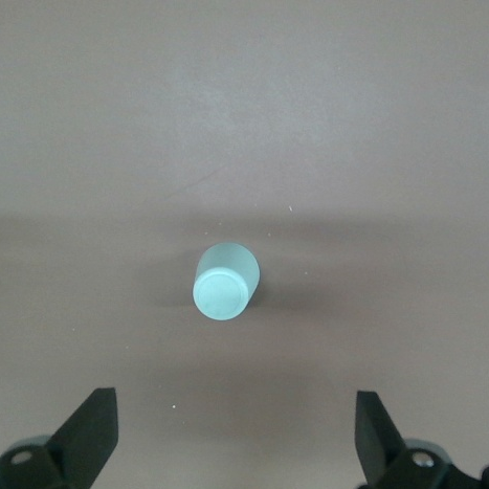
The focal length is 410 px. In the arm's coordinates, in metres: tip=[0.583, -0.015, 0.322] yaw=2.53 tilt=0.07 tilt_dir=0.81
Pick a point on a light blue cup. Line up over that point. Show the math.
Light blue cup: at (228, 271)
Where the gripper would land: (258, 251)
Error right in the picture ≈ -0.028 m
Error up in the picture ≈ -0.004 m
Picture right, in the arm's axes = (cos(yaw), sin(yaw)) = (cos(2.53), sin(2.53)) = (-0.819, 0.574)
Picture up, in the arm's axes = (-sin(yaw), cos(yaw)) = (-0.574, -0.819)
Move = error right · picture right + error up · picture up = -0.028 · (-0.819, 0.574) + (-0.004) · (-0.574, -0.819) = (0.025, -0.013) m
Goal = tip + move = (0.583, -0.015) + (0.025, -0.013) = (0.608, -0.028) m
Distance to move = √(0.025² + (-0.013)²) = 0.028 m
Already lined up (within 0.02 m)? 0.028 ≥ 0.02, so no
